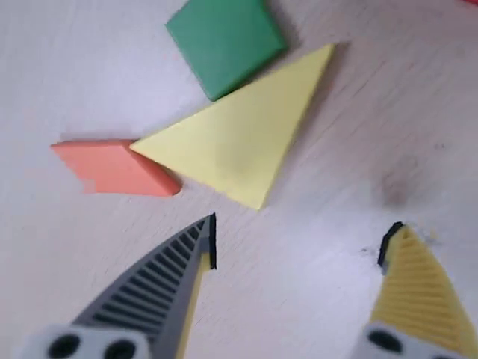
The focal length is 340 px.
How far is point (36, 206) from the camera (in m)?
0.213
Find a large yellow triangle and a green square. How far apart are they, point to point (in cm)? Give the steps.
Large yellow triangle: at (231, 146), depth ≈ 14.2 cm
Green square: at (226, 39), depth ≈ 12.7 cm
Gap across the image ≈ 3.8 cm
Depth gap = 14.2 − 12.7 = 1.5 cm
Distance = √(gap across the image² + depth gap²) = √(3.8² + 1.5²) = 4.1 cm
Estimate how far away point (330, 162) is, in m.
0.133
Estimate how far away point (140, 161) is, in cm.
16.2
